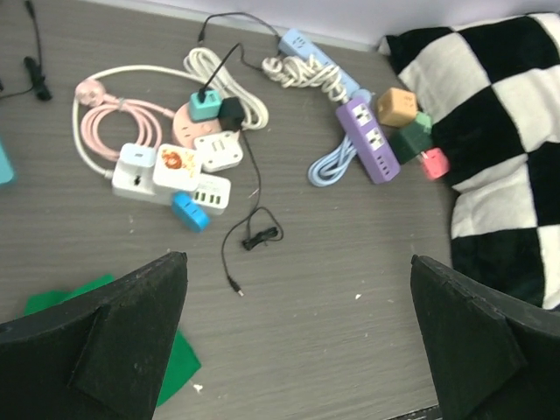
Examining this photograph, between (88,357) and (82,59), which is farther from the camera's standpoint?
(82,59)

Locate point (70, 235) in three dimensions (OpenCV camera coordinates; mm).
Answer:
(-274, 34, 512)

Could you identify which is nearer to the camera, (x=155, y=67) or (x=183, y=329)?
(x=183, y=329)

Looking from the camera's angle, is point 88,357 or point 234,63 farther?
point 234,63

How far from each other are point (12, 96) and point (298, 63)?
1.434ft

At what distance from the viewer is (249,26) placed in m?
0.726

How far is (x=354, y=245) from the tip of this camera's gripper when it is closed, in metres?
0.518

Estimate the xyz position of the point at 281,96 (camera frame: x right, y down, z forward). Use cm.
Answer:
(0.4, -20.8, 69.6)

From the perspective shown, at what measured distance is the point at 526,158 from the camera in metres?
0.630

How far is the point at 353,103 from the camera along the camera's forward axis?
65.8 cm

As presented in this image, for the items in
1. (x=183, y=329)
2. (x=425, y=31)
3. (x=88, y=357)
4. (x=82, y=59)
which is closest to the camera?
(x=88, y=357)

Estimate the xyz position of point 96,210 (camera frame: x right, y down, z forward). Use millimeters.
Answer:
(-250, 1, 533)

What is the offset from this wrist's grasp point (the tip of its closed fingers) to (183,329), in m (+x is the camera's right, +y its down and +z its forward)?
(-0.138, 0.144, 0.371)

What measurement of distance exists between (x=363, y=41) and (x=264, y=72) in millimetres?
270

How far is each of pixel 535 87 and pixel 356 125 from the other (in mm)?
337

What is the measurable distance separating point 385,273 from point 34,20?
2.241 ft

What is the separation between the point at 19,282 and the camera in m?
0.478

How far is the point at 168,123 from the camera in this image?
60.3 centimetres

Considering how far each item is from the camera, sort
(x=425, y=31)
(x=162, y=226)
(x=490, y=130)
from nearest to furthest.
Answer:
(x=162, y=226), (x=490, y=130), (x=425, y=31)

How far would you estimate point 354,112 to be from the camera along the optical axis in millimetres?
655

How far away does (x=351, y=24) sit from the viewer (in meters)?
0.771

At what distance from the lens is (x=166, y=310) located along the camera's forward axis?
0.127 meters

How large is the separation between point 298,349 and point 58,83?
527 mm

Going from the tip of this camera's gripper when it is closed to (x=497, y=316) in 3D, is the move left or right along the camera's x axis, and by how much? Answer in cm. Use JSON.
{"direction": "right", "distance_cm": 4.0}

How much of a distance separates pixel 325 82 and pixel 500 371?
659mm

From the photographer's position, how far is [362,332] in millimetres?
604

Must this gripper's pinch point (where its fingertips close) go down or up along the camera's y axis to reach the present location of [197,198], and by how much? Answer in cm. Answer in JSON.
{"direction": "up", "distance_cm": 3.6}
